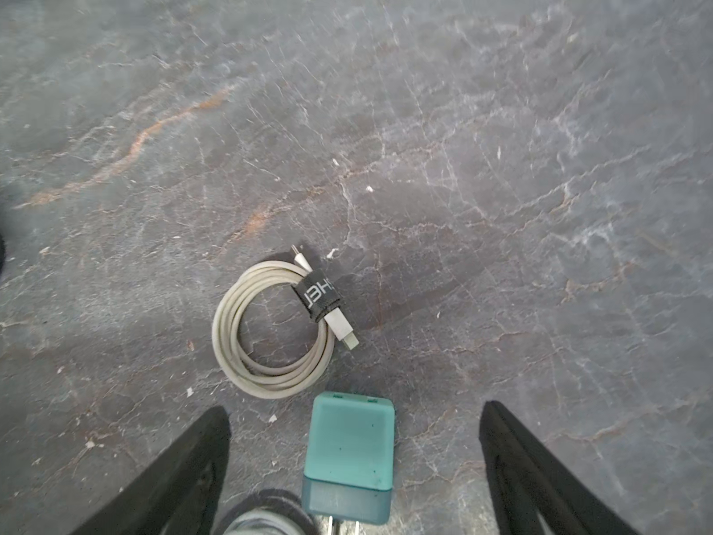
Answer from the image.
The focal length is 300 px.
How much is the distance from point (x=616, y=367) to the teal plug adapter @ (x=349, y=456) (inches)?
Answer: 5.8 in.
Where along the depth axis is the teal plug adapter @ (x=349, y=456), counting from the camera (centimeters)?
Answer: 14.2 cm.
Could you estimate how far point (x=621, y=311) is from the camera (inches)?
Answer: 6.7 in.
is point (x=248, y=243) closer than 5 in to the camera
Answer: Nope.
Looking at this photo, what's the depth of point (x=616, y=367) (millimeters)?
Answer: 165 mm.
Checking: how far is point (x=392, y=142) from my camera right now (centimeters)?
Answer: 20.2 cm.
